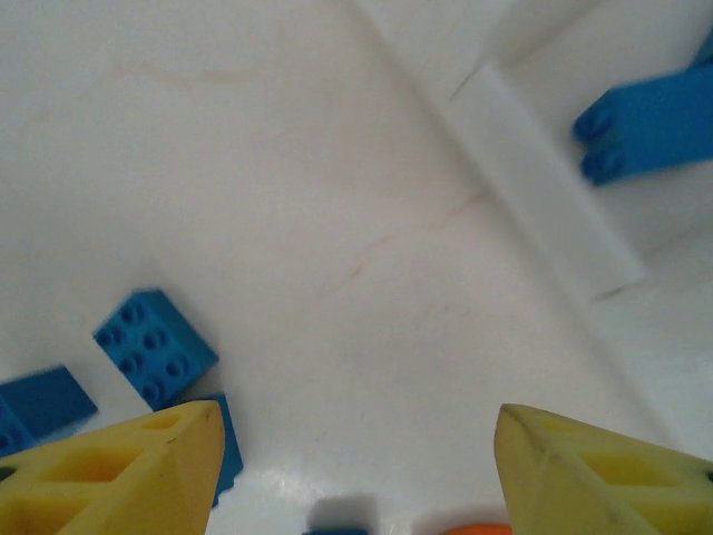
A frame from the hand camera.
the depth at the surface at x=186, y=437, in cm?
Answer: 7.7 cm.
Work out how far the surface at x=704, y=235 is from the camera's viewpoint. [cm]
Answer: The depth is 16.6 cm.
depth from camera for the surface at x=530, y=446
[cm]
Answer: Its depth is about 7.7 cm.
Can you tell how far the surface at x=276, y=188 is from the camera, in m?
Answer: About 0.207 m.
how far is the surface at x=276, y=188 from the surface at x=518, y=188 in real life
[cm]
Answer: It comes to 10.9 cm.
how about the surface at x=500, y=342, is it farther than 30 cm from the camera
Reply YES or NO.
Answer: NO.
